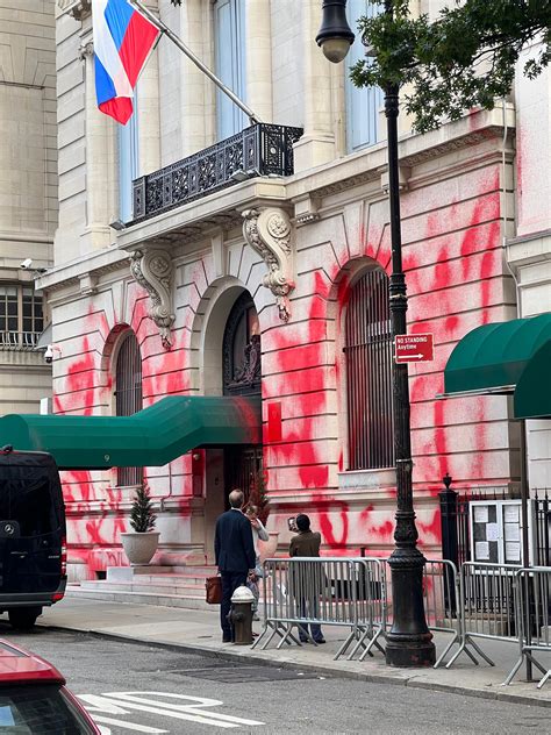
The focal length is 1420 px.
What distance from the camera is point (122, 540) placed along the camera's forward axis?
29328mm

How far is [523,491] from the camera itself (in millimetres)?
16125

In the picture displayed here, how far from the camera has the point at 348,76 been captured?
2578 centimetres

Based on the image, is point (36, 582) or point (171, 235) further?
point (171, 235)

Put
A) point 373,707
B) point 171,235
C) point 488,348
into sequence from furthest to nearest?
point 171,235 > point 488,348 > point 373,707

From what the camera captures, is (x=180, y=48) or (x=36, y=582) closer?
(x=36, y=582)

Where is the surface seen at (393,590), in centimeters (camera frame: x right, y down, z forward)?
(129, 243, 1553)

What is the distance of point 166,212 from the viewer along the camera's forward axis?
28.4 meters

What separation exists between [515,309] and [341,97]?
6.76 meters

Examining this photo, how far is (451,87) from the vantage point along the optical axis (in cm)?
1450

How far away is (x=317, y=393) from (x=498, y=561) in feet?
22.5

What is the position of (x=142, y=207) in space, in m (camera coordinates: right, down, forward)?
(-2.79, -3.35, 29.78)

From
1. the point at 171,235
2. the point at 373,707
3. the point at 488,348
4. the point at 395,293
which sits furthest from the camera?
the point at 171,235

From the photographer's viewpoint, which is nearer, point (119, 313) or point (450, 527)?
point (450, 527)

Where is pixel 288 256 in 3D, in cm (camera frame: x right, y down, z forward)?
(25, -204, 2606)

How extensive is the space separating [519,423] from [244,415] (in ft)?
26.1

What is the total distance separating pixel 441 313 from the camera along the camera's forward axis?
22.3m

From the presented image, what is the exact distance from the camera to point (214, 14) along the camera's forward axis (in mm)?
29875

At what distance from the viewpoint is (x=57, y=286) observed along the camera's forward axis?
115 ft

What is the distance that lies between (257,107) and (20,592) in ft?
37.1

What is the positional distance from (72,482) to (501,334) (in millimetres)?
17280

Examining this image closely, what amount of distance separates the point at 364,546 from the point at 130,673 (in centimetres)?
857

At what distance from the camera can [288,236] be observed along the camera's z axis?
26.0 m
